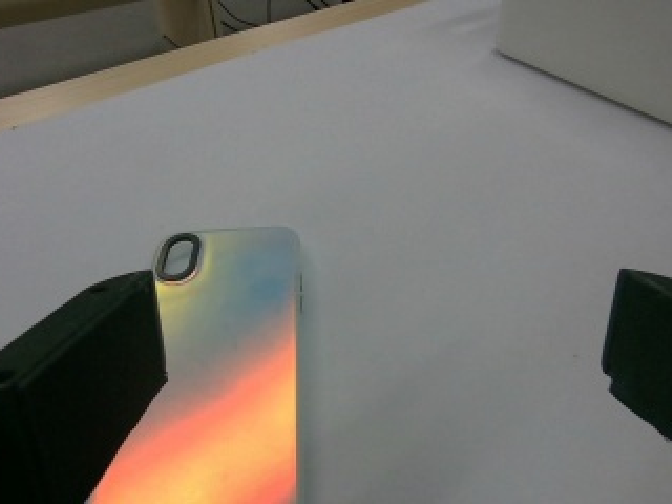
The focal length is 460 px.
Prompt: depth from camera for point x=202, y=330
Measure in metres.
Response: 0.206

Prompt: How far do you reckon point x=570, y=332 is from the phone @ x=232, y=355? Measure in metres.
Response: 0.157

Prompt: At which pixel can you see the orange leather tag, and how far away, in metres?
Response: orange leather tag not found

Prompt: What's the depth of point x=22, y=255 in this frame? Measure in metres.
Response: 0.239

